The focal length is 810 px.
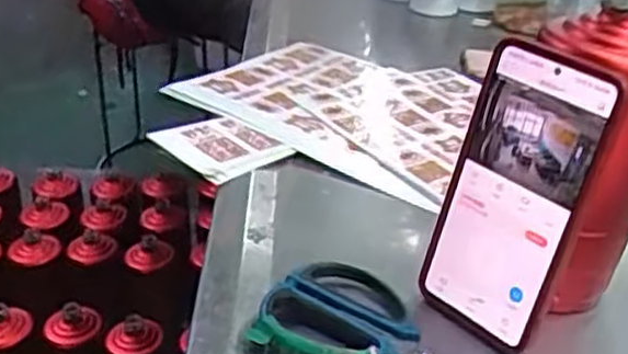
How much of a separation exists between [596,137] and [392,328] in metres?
0.157

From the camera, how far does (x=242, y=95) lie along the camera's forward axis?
2.406 feet

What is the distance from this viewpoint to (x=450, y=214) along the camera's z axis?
0.496 meters

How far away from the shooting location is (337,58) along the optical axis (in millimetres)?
850

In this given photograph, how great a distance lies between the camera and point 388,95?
0.793 metres

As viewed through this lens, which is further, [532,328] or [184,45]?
[184,45]

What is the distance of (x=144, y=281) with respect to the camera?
3.989ft

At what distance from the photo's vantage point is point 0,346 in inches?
42.38

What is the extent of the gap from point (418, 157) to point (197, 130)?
183mm

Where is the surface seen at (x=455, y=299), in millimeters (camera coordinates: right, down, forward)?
(86, 74, 491)

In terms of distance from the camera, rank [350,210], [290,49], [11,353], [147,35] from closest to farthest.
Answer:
1. [350,210]
2. [290,49]
3. [11,353]
4. [147,35]

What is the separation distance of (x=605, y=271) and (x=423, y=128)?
0.262 meters

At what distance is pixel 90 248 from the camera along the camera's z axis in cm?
126.8

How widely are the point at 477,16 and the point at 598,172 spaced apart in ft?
2.294

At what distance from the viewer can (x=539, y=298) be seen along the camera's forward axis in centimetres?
45.8

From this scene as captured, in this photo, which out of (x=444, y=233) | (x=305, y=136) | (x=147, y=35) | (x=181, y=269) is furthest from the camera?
(x=147, y=35)

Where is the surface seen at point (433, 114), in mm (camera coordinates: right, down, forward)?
(112, -58, 763)

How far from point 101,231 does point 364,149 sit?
74.0cm

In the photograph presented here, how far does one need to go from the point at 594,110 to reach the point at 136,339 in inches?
31.16

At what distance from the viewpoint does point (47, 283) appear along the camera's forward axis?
1.240m

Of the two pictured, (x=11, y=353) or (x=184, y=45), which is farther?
(x=184, y=45)

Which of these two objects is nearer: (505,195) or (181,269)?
(505,195)

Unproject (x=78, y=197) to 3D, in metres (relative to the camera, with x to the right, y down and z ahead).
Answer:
(-0.410, 0.036, 1.406)
